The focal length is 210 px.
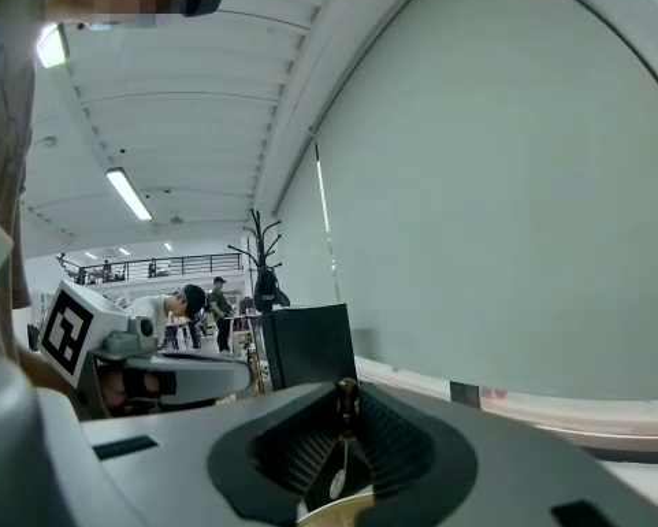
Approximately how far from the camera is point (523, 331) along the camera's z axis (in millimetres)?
431

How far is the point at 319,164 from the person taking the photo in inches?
66.50

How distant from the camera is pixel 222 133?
1963 millimetres

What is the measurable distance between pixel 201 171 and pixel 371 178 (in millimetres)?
2469

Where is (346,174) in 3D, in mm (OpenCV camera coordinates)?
(107, -582, 1308)

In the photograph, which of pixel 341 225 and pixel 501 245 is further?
pixel 341 225

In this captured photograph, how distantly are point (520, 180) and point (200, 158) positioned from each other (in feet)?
9.637

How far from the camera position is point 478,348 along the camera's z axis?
0.562 m

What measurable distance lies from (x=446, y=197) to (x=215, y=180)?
301.3cm

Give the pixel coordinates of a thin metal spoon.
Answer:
(337, 485)

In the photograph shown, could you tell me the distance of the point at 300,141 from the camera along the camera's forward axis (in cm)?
193.8

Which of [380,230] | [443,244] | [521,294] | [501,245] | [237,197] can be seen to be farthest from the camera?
[237,197]

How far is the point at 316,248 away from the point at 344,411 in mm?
1709

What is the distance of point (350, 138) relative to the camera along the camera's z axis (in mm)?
1244

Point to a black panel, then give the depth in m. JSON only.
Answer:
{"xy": [307, 345], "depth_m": 0.838}

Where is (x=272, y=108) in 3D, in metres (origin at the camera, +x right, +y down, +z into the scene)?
(-0.573, -1.509, 1.795)

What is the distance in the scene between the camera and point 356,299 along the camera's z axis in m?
1.268

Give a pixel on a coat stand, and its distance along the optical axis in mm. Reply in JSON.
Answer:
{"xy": [259, 245], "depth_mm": 1390}

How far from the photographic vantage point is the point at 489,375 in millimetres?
513

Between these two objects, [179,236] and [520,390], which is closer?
[520,390]
